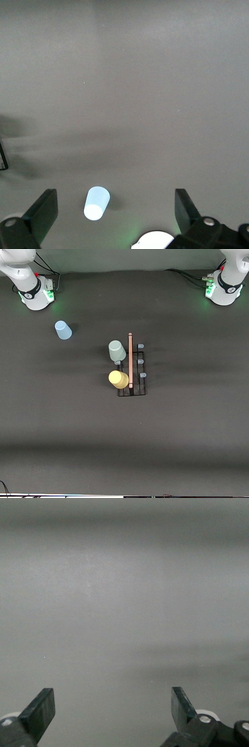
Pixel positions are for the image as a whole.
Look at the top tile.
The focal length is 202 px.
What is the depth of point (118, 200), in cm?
67.9
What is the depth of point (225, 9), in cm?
49.0
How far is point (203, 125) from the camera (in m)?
0.580
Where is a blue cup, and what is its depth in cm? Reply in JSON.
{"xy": [97, 203], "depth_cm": 60.2}
